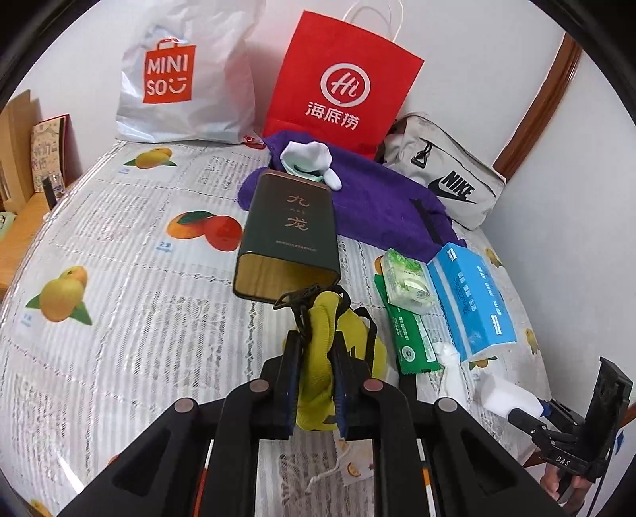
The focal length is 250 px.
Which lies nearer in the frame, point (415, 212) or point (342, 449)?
point (342, 449)

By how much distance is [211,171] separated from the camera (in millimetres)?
301

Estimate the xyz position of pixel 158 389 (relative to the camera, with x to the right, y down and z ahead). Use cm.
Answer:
(-11.2, 8.2, 13.6)

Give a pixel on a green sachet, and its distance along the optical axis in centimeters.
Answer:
(409, 334), 24.0 centimeters

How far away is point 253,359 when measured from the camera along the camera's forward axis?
180mm

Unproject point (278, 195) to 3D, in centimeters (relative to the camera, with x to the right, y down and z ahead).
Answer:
(-3.2, -7.4, 21.2)

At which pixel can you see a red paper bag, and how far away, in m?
(341, 92), 0.332 m

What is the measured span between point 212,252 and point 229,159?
0.624 ft

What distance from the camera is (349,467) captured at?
0.147 m

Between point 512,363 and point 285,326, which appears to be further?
point 512,363

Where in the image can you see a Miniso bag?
[179, 80]

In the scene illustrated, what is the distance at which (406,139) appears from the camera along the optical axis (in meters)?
0.437

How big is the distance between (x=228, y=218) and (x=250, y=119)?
24.0cm

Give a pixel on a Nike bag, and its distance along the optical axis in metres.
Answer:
[445,179], 0.445 metres

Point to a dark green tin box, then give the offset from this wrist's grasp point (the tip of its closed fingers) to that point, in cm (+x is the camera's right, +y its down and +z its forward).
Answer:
(287, 230), offset (-2.0, -7.0, 5.7)

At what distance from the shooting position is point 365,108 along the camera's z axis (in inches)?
14.00

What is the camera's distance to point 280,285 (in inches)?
7.74

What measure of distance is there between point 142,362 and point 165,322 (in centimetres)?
3.9

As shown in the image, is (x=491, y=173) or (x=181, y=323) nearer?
(x=181, y=323)

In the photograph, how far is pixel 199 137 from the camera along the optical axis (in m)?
0.312

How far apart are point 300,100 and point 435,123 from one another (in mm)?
291

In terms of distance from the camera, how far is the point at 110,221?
0.196 m
